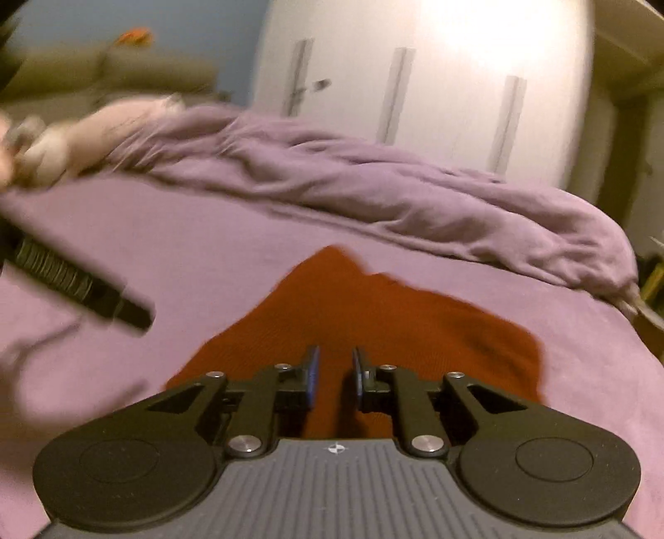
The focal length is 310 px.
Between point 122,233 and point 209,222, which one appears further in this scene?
point 209,222

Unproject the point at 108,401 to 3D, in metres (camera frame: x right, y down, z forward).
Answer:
(-0.150, 0.079, 0.151)

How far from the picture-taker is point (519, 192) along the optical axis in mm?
593

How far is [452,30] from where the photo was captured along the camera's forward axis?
1493mm

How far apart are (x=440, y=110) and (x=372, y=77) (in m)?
0.540

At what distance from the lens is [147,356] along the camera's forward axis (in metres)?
0.199

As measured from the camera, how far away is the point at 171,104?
81.9 centimetres

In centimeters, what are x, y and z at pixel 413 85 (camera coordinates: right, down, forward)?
(52.6, -134.8, 178.1)

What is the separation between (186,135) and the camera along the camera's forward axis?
70.1 cm

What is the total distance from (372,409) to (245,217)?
49.0 cm

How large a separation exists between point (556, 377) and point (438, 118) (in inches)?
79.60

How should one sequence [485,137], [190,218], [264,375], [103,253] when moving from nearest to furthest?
[264,375] < [103,253] < [190,218] < [485,137]

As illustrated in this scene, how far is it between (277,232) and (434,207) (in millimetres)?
282

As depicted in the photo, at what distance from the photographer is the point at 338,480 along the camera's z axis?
0.156 ft

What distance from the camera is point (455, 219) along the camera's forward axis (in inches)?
20.77

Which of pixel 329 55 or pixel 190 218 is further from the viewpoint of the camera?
pixel 329 55

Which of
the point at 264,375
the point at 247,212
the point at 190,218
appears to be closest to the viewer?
the point at 264,375

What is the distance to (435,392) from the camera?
8.6cm

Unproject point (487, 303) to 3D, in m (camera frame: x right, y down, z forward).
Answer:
(0.201, 0.030, 0.380)

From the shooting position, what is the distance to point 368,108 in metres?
1.958

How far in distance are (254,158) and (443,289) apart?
1.571 feet

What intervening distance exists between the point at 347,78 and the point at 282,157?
1.795 m

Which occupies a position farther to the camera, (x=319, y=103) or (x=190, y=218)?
(x=319, y=103)
